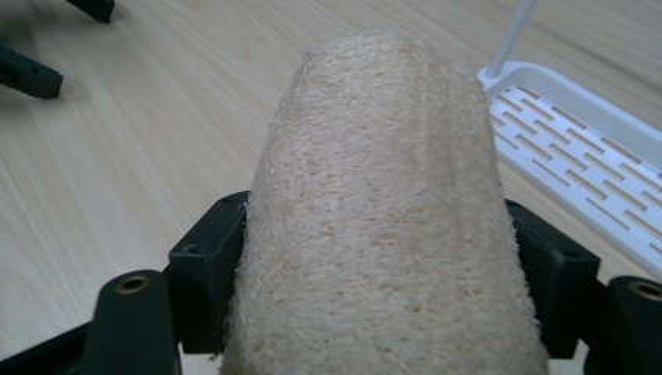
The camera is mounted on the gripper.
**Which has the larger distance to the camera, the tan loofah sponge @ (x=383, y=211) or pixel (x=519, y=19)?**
Pixel (x=519, y=19)

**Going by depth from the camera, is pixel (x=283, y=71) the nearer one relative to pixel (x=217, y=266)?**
Nope

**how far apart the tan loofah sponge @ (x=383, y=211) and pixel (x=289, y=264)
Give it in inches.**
0.8 inches

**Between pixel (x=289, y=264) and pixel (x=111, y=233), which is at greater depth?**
Pixel (x=111, y=233)

